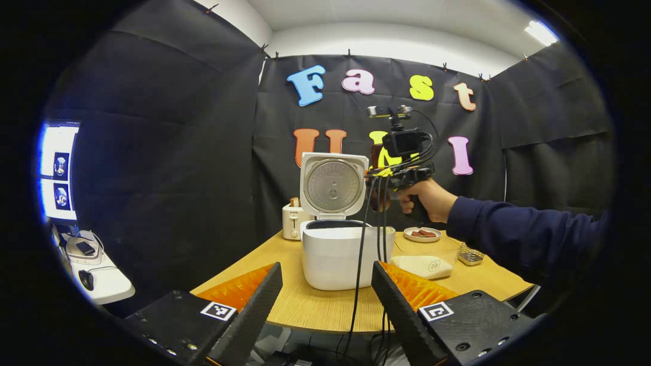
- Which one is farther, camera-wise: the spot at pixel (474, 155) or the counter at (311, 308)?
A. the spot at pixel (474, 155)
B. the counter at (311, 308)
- A. the spot at pixel (474, 155)
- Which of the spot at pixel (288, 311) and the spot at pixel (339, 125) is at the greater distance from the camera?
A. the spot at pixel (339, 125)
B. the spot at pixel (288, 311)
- A. the spot at pixel (339, 125)
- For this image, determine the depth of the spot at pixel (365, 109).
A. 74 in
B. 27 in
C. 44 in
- C. 44 in
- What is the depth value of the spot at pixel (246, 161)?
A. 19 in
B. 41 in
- B. 41 in
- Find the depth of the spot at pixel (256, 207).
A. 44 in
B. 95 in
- A. 44 in
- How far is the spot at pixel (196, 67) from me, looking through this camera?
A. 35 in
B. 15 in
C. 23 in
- C. 23 in
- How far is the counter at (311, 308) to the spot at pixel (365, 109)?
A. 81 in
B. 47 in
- B. 47 in
